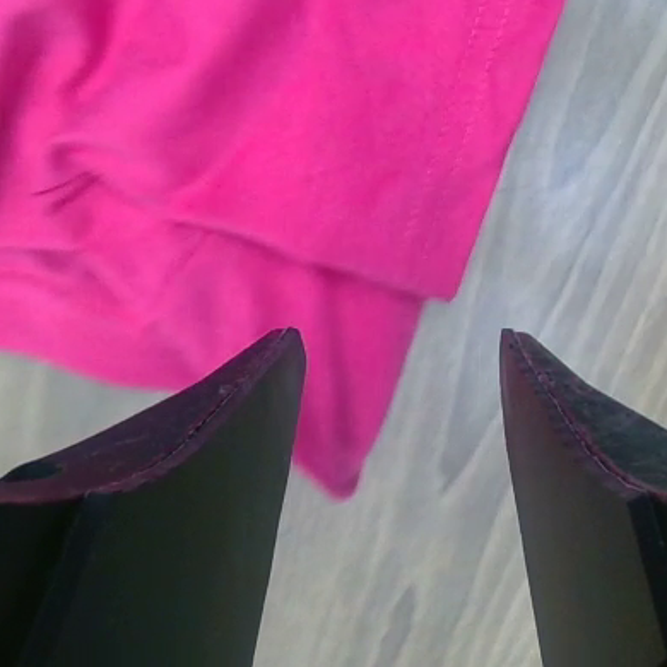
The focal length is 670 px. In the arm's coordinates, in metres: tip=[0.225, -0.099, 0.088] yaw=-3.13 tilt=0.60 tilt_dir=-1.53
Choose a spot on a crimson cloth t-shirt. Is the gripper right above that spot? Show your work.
Crimson cloth t-shirt: at (218, 55)
Spot straight below the gripper: (408, 278)
Offset right in the picture ≈ -0.054 m
Offset up in the picture ≈ 0.064 m
Picture right, in the arm's axes = (cos(yaw), sin(yaw)) = (cos(-3.13), sin(-3.13)) = (-1.000, -0.012)
Picture up, in the arm's axes = (-sin(yaw), cos(yaw)) = (0.012, -1.000)
Move = offset right * picture right + offset up * picture up = -0.054 * (-1.000, -0.012) + 0.064 * (0.012, -1.000) = (0.055, -0.063) m
Target = tip + move = (0.225, -0.099) + (0.055, -0.063) = (0.280, -0.162) m
Length of the move = sqrt(0.055^2 + (-0.063)^2) = 0.084 m
Lined up (within 0.02 m)? 0.084 >= 0.02, so no
